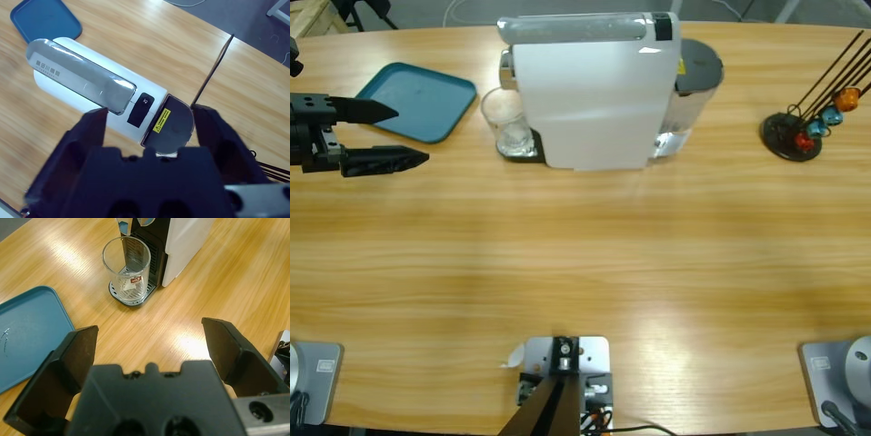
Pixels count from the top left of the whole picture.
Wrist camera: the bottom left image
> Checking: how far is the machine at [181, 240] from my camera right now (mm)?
Its depth is about 205 mm.
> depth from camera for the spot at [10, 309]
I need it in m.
0.277 m, roughly.
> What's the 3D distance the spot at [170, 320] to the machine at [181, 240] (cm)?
Close to 14.4 cm.
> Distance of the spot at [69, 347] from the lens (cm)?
Close to 7.9 cm.
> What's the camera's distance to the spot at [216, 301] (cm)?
Looks like 31.3 cm.
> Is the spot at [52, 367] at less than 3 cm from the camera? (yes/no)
No.
